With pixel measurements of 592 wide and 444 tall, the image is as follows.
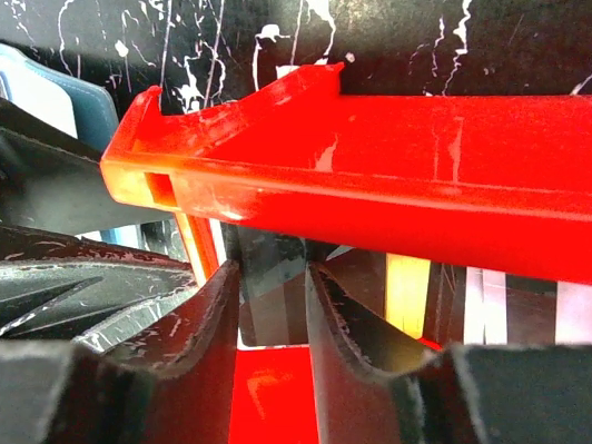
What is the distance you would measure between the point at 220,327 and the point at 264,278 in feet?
0.178

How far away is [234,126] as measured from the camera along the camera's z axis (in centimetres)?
9.8

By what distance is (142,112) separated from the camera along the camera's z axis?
0.116 metres

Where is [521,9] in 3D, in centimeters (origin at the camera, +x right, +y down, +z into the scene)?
(5.5, -5.2, 10.6)

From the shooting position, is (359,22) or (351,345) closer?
(351,345)

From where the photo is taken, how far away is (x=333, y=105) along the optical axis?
0.128 meters

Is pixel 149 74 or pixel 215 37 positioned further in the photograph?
pixel 149 74

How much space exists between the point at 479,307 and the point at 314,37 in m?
0.101

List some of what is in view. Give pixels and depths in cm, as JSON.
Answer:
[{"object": "red tray", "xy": [386, 183], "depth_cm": 6.3}, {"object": "grey credit card", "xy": [273, 309], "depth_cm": 15.8}]

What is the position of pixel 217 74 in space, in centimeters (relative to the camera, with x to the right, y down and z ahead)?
(-2.9, -5.4, 15.8)

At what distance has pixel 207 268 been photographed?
0.148 metres

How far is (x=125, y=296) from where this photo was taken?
15.4 centimetres

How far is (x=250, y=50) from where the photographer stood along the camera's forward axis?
0.146m

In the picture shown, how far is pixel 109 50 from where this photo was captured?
17.7 cm

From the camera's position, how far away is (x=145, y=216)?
18.3 centimetres

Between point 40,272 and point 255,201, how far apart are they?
9.5 cm

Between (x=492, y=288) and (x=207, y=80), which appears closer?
(x=492, y=288)

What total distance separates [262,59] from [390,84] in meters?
0.045
